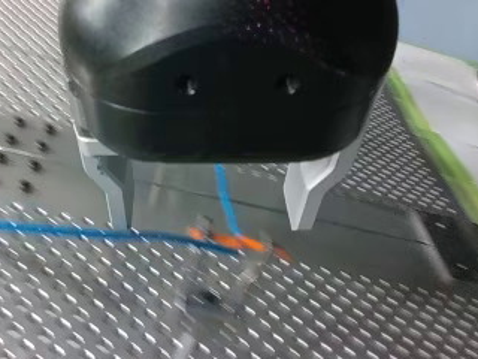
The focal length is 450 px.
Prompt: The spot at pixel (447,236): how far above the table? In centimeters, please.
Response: ~0.0 centimeters.

